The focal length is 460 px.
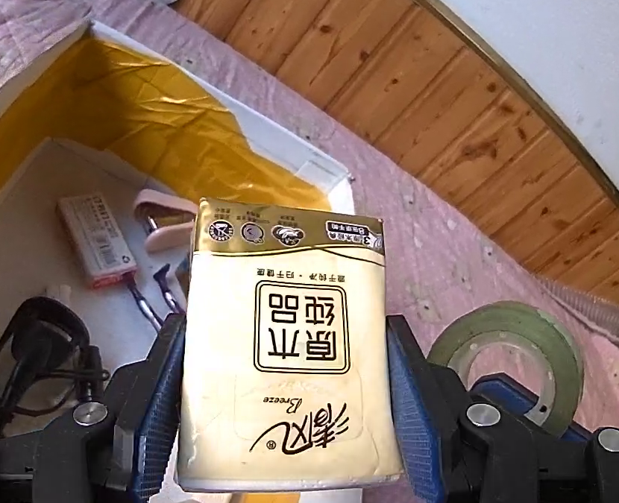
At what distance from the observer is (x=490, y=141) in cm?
64.7

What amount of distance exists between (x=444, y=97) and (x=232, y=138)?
410 millimetres

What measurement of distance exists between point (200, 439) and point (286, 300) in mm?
38

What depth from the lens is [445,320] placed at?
20.91 inches

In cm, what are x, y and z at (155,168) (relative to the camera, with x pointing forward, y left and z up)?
(34.5, 12.1, 6.5)

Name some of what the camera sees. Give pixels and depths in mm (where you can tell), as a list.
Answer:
- small white-and-red carton (98, 241): 293 mm
- black coiled cable (42, 353)

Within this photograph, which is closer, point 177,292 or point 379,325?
point 379,325

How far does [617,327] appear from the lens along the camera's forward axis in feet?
2.72

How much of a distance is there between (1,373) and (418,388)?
0.780 feet

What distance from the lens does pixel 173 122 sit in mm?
312

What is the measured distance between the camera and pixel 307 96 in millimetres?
648

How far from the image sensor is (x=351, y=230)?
124 mm

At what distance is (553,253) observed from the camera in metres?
0.76

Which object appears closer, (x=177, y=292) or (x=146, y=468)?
(x=146, y=468)

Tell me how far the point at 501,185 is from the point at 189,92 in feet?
1.84

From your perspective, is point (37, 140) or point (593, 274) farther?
point (593, 274)

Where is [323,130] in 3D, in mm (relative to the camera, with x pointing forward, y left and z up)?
(612, -20, 165)

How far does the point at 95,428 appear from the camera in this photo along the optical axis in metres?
0.07
